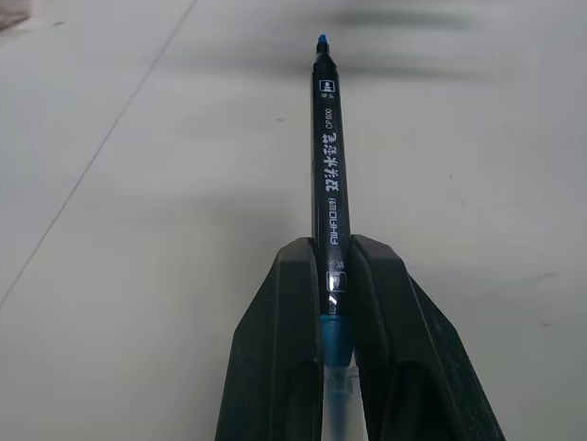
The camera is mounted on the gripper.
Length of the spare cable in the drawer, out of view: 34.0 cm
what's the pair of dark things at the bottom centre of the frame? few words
the gripper's black fingers
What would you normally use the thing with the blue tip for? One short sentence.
It's normally used for writing or drawing.
How far apart are the spot at pixel column 317, row 172 and the spot at pixel column 100, row 161 in real space, point to point?
Close to 7.4 inches.
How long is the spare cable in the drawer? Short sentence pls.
The spare cable is 34.0 cm long.
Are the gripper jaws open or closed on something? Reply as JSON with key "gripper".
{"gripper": "closed"}
Which is farther away in this picture, the spot at pixel column 317, row 172 or the spot at pixel column 7, row 282?
My answer is the spot at pixel column 7, row 282.
